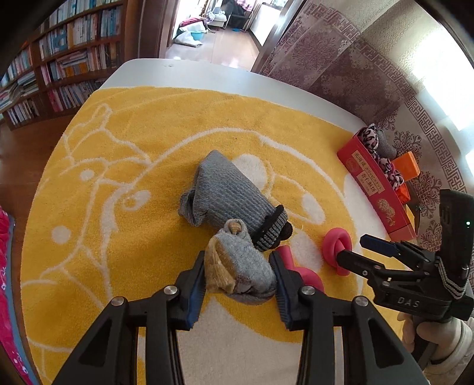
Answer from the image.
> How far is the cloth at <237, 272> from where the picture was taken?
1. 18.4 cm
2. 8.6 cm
2
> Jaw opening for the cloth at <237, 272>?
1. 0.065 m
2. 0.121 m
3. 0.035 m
3
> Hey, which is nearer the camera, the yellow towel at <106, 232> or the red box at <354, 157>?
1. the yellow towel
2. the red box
1
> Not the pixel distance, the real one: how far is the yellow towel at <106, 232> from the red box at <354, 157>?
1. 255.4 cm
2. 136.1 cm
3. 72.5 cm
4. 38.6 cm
4
